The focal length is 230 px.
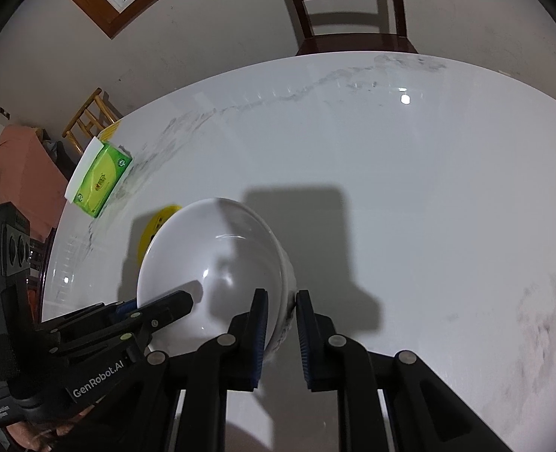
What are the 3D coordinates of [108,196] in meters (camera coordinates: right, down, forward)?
(-0.320, -0.058, 0.348)

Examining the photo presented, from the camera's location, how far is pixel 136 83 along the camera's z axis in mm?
909

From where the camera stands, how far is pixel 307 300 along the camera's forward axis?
0.105 m

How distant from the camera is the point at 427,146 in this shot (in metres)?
0.176

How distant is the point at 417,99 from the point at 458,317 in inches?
8.89

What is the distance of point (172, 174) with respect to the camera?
0.285 meters

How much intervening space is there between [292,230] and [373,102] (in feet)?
0.566

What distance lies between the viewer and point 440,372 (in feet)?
0.364

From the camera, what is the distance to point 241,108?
28.4 cm

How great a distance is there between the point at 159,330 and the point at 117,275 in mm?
191

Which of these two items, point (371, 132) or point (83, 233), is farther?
point (83, 233)

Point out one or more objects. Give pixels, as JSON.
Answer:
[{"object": "dark chair", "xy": [352, 13]}]

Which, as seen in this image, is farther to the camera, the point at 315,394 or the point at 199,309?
the point at 199,309

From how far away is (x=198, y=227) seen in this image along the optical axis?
166mm

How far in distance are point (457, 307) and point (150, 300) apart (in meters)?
0.226

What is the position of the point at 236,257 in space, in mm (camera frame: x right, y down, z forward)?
(-33, 25, 178)

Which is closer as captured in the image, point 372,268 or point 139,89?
point 372,268

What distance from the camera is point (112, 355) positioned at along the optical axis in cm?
6.9
